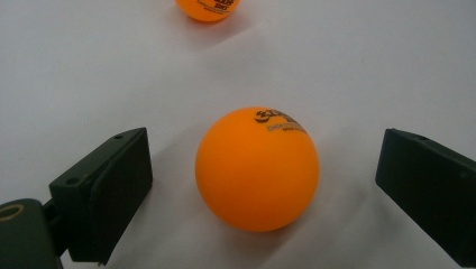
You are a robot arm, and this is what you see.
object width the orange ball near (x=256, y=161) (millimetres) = 37
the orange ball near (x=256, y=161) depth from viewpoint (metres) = 0.066
